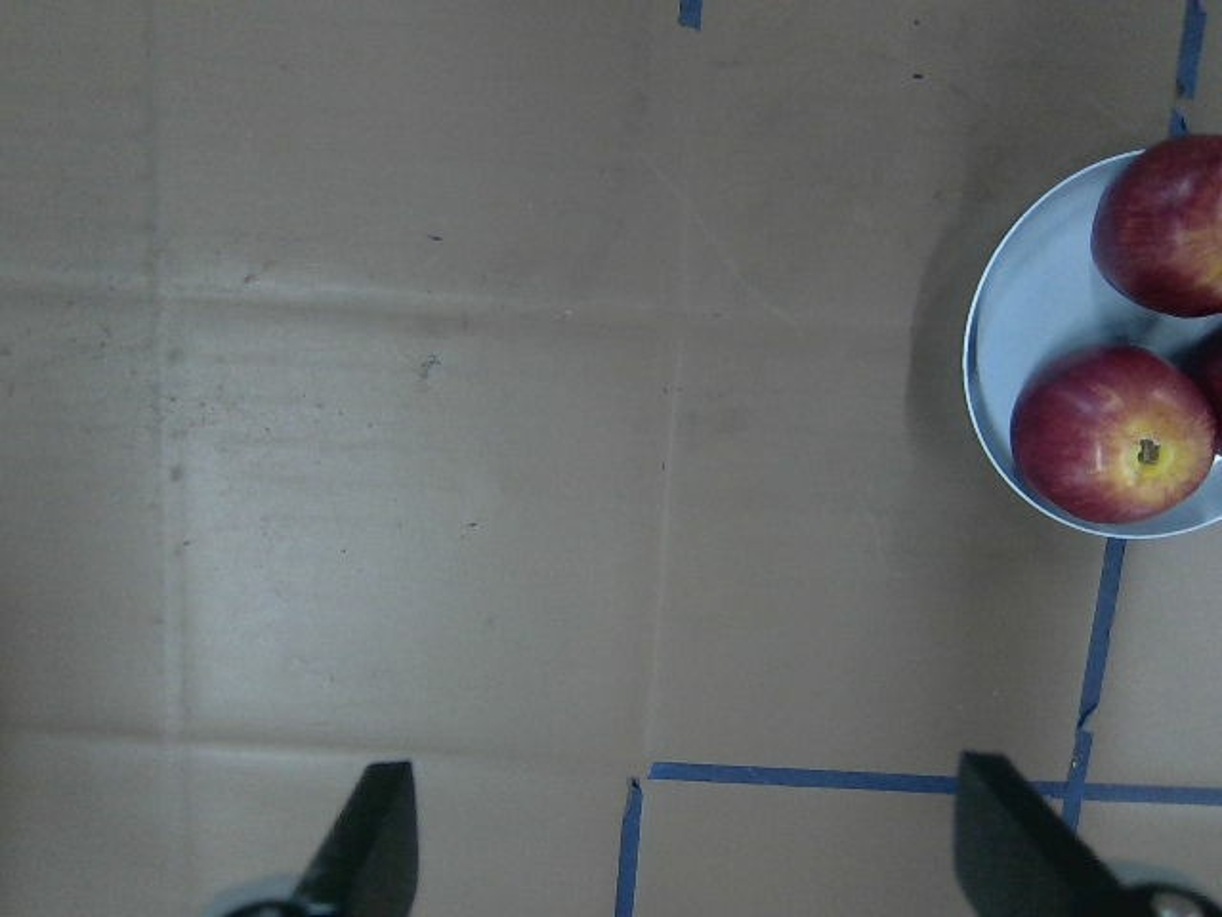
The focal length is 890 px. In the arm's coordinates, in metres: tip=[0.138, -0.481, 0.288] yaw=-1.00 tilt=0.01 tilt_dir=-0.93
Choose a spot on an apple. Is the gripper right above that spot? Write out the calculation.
Apple: at (1114, 428)
Going straight down, the gripper lands at: (636, 518)
Offset right in the image ~ 0.200 m
Offset up in the image ~ 0.045 m
Image right, in the arm's axes = (cos(yaw), sin(yaw)) = (cos(-1.00), sin(-1.00)) = (0.540, -0.841)
Image up, in the arm's axes = (-sin(yaw), cos(yaw)) = (0.841, 0.540)
Move = offset right * image right + offset up * image up = 0.200 * (0.540, -0.841) + 0.045 * (0.841, 0.540) = (0.146, -0.144) m
New position = tip + move = (0.138, -0.481) + (0.146, -0.144) = (0.284, -0.625) m
Length of the move = sqrt(0.146**2 + (-0.144)**2) = 0.205 m
Lined up (within 0.02 m)? 0.205 >= 0.02, so no
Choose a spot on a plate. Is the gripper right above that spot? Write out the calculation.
Plate: at (1045, 304)
Going straight down, the gripper lands at: (636, 518)
Offset right in the image ~ 0.199 m
Offset up in the image ~ 0.101 m
Image right, in the arm's axes = (cos(yaw), sin(yaw)) = (cos(-1.00), sin(-1.00)) = (0.540, -0.841)
Image up, in the arm's axes = (-sin(yaw), cos(yaw)) = (0.841, 0.540)
Move = offset right * image right + offset up * image up = 0.199 * (0.540, -0.841) + 0.101 * (0.841, 0.540) = (0.192, -0.113) m
New position = tip + move = (0.138, -0.481) + (0.192, -0.113) = (0.330, -0.594) m
Length of the move = sqrt(0.192**2 + (-0.113)**2) = 0.223 m
Lined up (within 0.02 m)? 0.223 >= 0.02, so no
